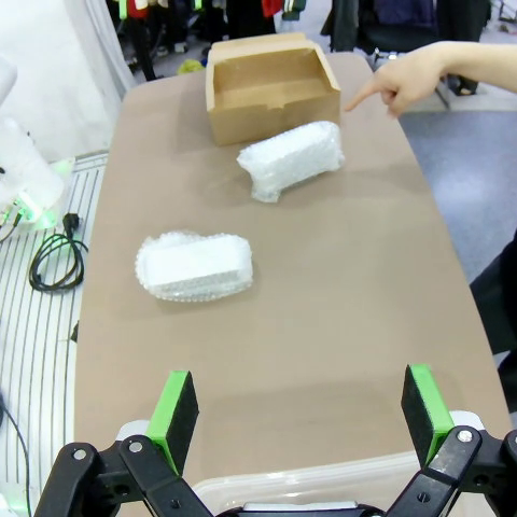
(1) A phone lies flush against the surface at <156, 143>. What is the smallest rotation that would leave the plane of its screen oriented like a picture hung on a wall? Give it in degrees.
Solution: 90
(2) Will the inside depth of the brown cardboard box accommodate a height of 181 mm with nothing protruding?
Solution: No
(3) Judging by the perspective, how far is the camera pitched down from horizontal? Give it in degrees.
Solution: 57
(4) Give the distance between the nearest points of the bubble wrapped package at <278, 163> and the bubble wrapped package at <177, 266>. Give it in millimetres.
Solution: 125
